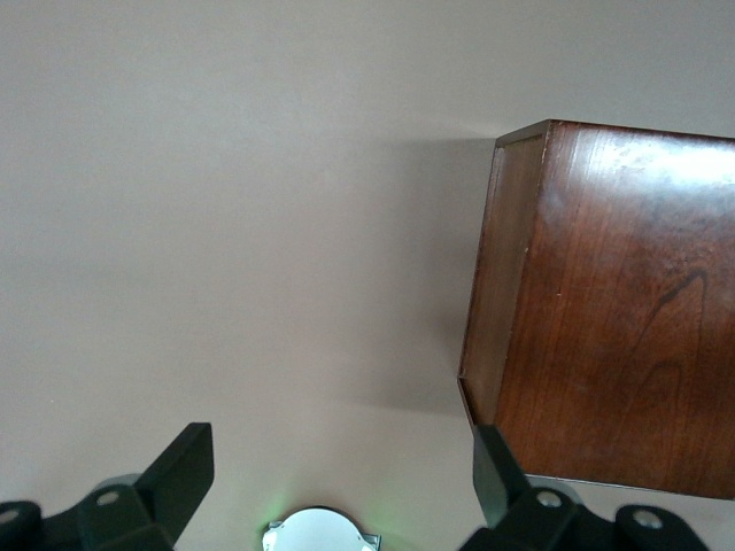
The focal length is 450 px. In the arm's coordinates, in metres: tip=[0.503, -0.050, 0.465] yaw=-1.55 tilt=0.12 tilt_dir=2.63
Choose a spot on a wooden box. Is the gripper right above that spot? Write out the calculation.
Wooden box: at (598, 356)
Where the gripper would land: (383, 261)
Error right in the image ≈ 0.209 m
Error up in the image ≈ -0.063 m
Image right, in the arm's axes = (cos(yaw), sin(yaw)) = (cos(-1.55), sin(-1.55)) = (0.021, -1.000)
Image up, in the arm's axes = (-sin(yaw), cos(yaw)) = (1.000, 0.021)
Move = error right × image right + error up × image up = 0.209 × (0.021, -1.000) + (-0.063) × (1.000, 0.021) = (-0.059, -0.210) m
New position = tip + move = (0.503, -0.050) + (-0.059, -0.210) = (0.444, -0.260) m
Distance to move = √((-0.059)² + (-0.210)²) = 0.218 m
Lined up (within 0.02 m)? 0.218 ≥ 0.02, so no
